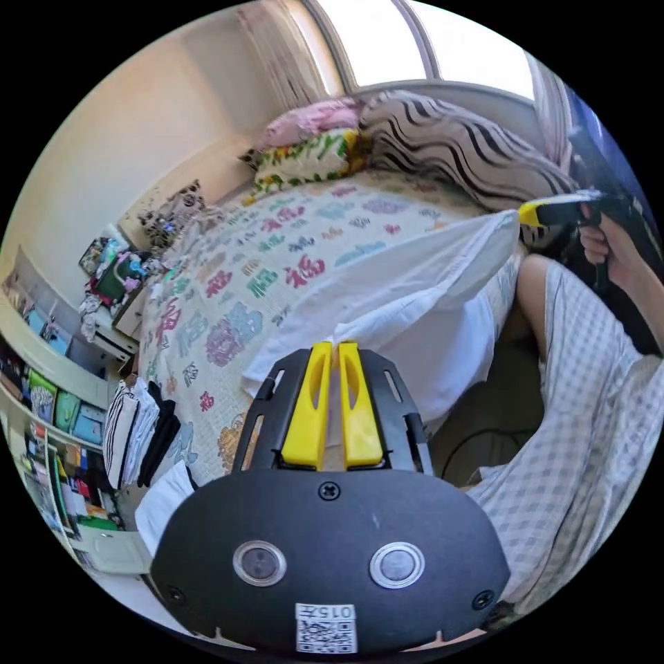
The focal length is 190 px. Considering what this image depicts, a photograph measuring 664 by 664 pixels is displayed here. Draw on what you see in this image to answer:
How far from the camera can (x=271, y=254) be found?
0.653 m

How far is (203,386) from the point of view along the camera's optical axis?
0.454 metres

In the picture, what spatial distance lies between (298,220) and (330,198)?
8.85 inches

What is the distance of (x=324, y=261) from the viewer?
0.545 metres

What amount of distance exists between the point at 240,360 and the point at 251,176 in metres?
2.193

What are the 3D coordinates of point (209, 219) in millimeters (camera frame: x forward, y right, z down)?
(1162, -987, -930)

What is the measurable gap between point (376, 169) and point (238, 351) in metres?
1.292

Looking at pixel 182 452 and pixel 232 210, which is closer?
pixel 182 452

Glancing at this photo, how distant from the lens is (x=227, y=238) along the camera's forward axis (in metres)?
0.904

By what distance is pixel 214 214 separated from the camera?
1.186 meters

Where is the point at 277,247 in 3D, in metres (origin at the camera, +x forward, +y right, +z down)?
(0.663, -0.215, -0.341)

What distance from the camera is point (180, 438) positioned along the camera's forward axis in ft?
1.309

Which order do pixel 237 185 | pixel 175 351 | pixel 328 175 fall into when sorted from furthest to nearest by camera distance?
pixel 237 185 → pixel 328 175 → pixel 175 351

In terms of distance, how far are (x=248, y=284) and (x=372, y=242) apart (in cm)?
42.4

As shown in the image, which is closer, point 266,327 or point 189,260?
point 266,327

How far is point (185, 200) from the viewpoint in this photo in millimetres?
1168

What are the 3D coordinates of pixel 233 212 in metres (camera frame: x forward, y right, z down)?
(1.173, -0.773, -0.954)

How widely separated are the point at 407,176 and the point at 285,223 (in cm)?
73.5

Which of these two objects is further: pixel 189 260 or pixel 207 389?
pixel 189 260

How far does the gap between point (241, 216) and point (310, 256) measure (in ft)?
2.918

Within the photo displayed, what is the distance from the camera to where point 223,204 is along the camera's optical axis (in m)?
1.490

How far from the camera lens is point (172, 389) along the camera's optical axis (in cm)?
48.7

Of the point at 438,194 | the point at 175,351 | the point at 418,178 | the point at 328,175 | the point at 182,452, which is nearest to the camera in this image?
the point at 182,452
